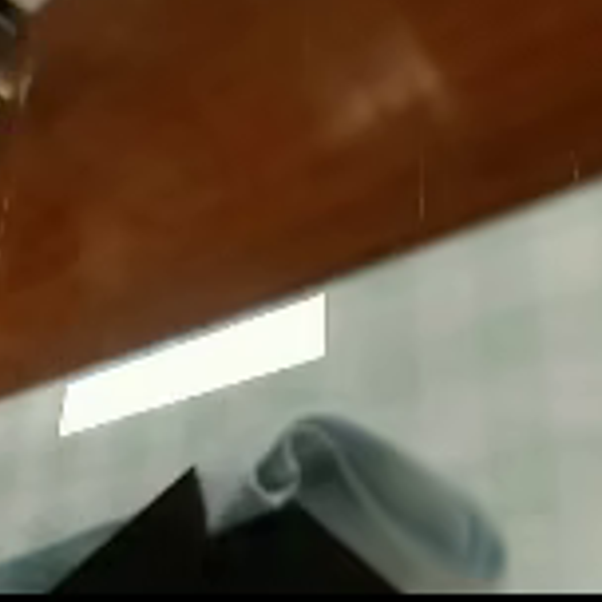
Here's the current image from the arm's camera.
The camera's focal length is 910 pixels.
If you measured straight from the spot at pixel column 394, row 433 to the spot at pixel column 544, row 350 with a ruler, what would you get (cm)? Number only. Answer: 10.2
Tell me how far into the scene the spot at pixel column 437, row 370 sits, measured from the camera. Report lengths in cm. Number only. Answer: 55.9
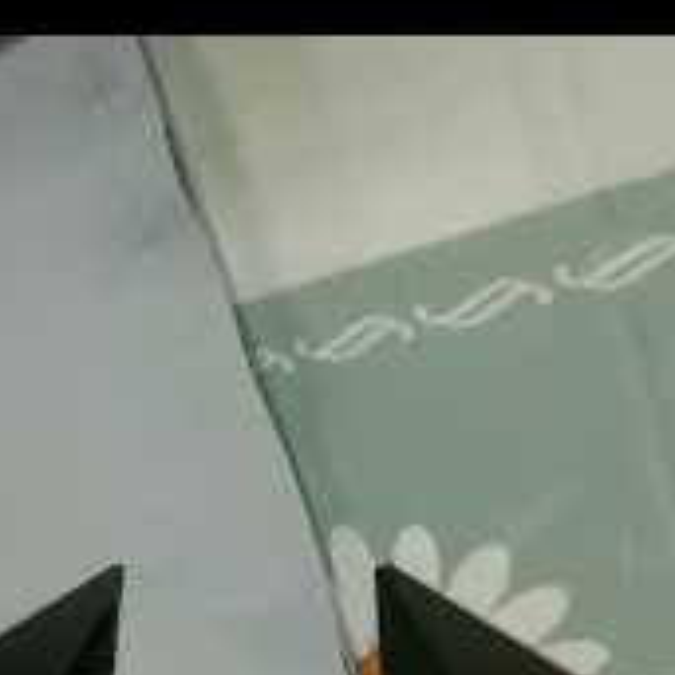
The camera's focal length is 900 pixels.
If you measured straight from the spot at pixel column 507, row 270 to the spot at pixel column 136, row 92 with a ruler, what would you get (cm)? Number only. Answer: 11.1
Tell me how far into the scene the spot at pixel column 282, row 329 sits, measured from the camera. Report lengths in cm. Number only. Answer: 25.6
